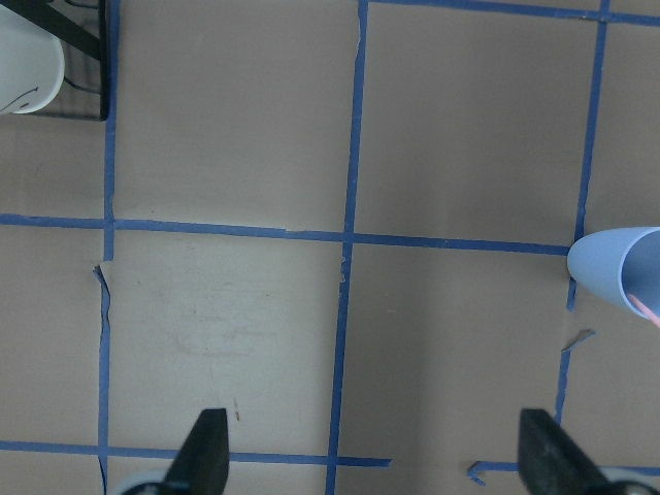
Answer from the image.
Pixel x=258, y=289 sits 0.489 m from the camera.
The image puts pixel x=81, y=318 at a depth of 0.485 m.
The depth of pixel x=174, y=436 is 0.499 m.
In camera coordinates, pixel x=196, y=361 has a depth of 0.493 m.
